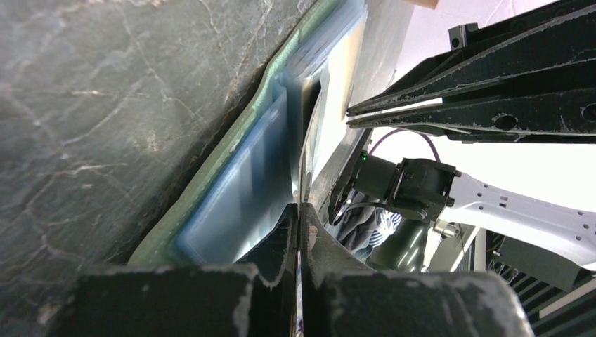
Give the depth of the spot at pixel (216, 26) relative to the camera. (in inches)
3.0 in
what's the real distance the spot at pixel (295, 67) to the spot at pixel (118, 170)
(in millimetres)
75 mm
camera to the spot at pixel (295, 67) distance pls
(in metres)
0.117 m
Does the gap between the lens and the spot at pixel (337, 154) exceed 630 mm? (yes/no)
No
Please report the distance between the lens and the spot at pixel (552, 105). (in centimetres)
14.1 cm
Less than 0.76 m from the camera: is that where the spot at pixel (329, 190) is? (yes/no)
Yes
